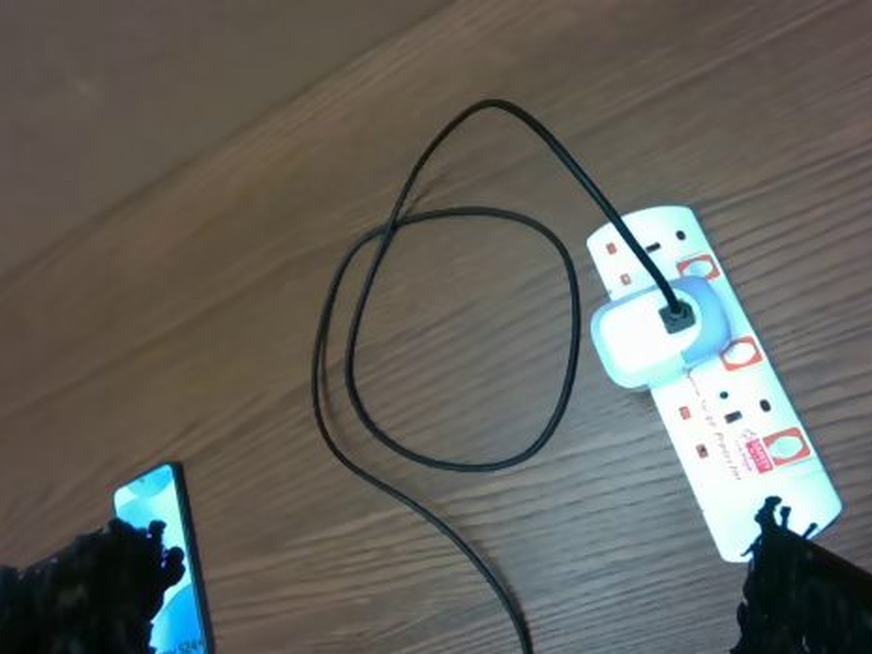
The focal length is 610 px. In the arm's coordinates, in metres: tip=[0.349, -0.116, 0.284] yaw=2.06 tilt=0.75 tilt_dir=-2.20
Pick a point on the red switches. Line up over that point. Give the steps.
Red switches: pixel (773, 450)
Spot straight below the gripper: (647, 498)
Offset right in the picture ≈ 0.067 m
Offset up in the picture ≈ 0.026 m
Picture right, in the arm's axes = (cos(yaw), sin(yaw)) = (cos(2.06), sin(2.06)) = (-0.470, 0.883)
Picture up, in the arm's axes = (-sin(yaw), cos(yaw)) = (-0.883, -0.470)
Move = offset right · picture right + offset up · picture up = 0.067 · (-0.470, 0.883) + 0.026 · (-0.883, -0.470) = (-0.054, 0.047) m
Target = tip + move = (0.349, -0.116) + (-0.054, 0.047) = (0.295, -0.069) m
Length of the move = √((-0.054)² + 0.047²) = 0.072 m
Lined up before the move (within 0.02 m)? 0.072 ≥ 0.02, so no
